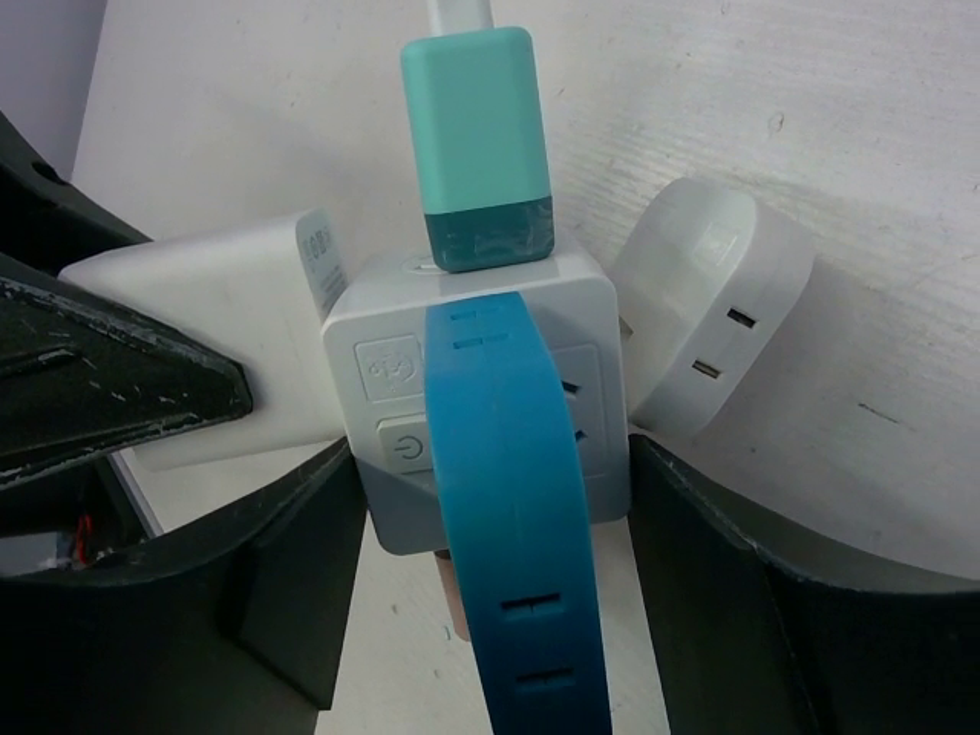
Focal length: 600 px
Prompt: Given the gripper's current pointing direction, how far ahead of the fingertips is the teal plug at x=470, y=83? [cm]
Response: around 3.3 cm

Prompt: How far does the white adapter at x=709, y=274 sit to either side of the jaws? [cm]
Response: 4.5 cm right

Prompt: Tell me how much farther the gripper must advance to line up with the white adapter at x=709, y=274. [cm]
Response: around 1.5 cm

